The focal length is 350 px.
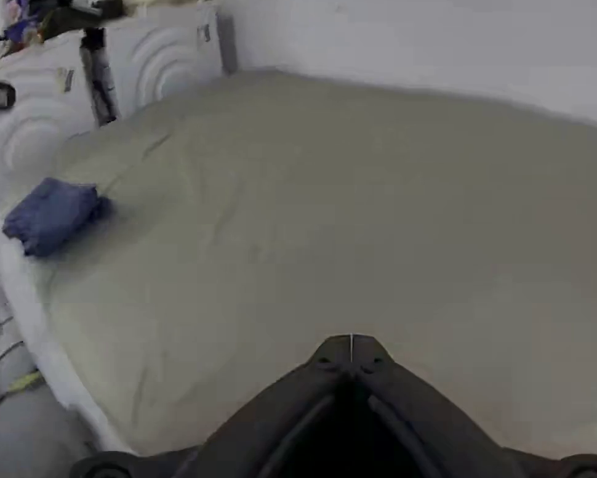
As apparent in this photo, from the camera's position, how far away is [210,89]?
125.8cm

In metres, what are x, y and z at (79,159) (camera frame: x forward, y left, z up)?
(0.840, 0.613, 0.192)

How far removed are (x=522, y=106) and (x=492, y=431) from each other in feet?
3.459

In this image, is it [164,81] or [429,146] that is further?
[164,81]

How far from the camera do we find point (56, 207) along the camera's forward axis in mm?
528

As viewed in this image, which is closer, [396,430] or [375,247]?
[396,430]

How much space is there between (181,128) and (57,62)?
56.9cm

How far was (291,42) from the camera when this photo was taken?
52.21 inches

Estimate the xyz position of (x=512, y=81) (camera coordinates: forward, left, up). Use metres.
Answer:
(0.872, -0.666, 0.484)

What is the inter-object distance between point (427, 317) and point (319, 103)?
0.819 m

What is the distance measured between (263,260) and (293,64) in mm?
1191

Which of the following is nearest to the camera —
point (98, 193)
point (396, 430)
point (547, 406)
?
point (396, 430)

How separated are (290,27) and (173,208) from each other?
42.81 inches

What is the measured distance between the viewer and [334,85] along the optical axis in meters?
1.181

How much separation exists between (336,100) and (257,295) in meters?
0.795

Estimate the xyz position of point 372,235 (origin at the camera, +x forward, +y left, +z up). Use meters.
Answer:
(0.491, -0.105, 0.004)

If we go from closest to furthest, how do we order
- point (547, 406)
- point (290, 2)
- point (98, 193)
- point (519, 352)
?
point (547, 406), point (519, 352), point (98, 193), point (290, 2)

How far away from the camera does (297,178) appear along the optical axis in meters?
0.638

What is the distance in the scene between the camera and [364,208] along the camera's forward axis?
544 mm

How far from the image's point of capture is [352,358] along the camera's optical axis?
0.096 meters

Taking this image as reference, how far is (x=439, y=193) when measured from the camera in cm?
55.8

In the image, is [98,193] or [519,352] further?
[98,193]

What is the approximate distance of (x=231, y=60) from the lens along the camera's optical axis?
1.600 meters
